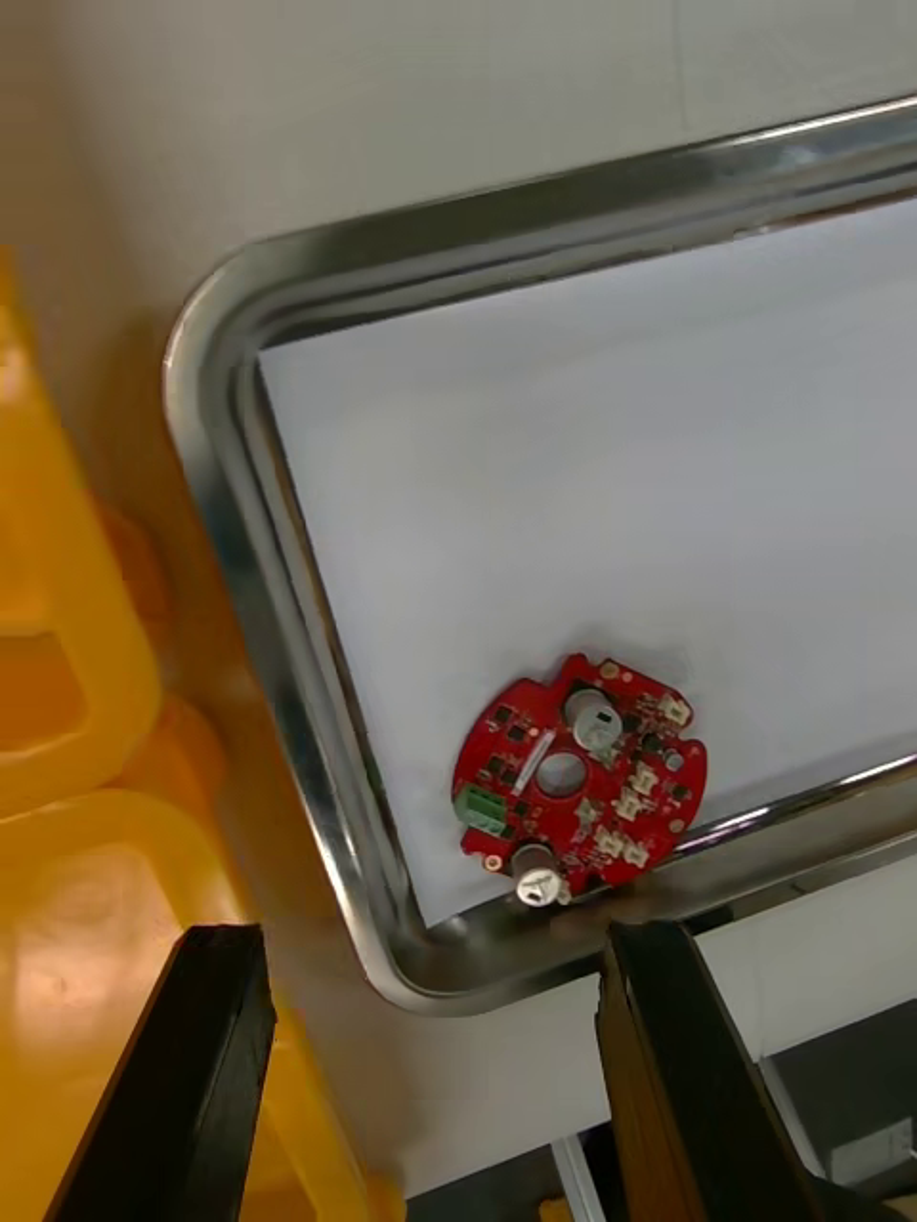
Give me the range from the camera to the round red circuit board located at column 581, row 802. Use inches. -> approximately 10.6 in
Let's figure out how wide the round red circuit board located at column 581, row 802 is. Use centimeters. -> approximately 8.6 cm
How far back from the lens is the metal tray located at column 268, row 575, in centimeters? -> approximately 20.1 cm
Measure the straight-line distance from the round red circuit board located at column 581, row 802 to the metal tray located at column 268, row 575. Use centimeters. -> approximately 14.4 cm
